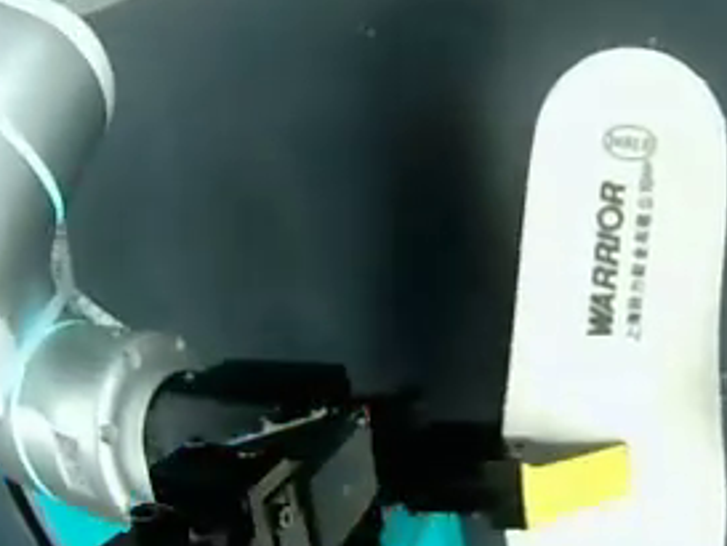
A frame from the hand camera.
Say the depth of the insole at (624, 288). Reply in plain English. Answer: I'd say 16.6 centimeters.
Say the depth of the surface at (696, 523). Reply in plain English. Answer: I'd say 16.4 centimeters.
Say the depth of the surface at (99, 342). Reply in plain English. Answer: I'd say 24.9 centimeters.
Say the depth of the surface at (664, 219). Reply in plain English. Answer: I'd say 15.8 centimeters.
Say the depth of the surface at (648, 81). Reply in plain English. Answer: I'd say 15.5 centimeters.
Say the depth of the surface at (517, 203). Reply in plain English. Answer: I'd say 33.5 centimeters.
